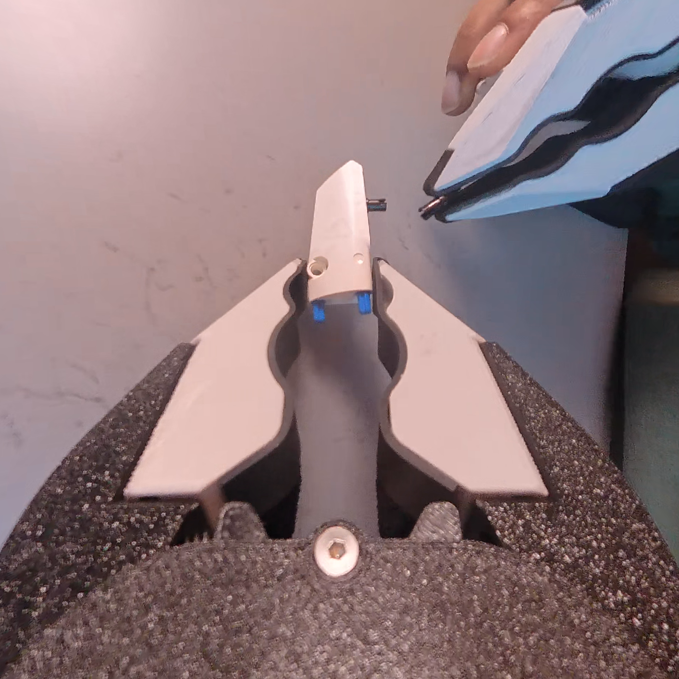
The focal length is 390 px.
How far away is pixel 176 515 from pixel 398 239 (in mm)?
159

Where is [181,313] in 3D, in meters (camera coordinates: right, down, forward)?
(-0.056, -0.010, 0.137)

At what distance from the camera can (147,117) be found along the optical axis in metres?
0.14

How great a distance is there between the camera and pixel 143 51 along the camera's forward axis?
13.8cm

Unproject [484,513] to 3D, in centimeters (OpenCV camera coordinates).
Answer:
(2.3, 2.7, 6.4)

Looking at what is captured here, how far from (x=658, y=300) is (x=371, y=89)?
0.25 meters

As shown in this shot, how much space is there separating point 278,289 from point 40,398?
76 mm

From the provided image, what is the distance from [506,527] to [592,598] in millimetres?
12

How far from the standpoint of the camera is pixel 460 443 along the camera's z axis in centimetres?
7.3

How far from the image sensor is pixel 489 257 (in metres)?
0.22

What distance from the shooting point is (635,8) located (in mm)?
105

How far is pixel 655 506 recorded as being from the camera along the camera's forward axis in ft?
0.71

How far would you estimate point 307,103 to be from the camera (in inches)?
6.74

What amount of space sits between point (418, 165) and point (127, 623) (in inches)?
8.35

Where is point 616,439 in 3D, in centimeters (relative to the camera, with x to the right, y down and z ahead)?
(18.8, 6.6, 26.5)

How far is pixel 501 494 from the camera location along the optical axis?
6.5 centimetres

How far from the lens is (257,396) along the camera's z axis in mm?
82

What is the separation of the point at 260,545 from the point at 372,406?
0.393ft
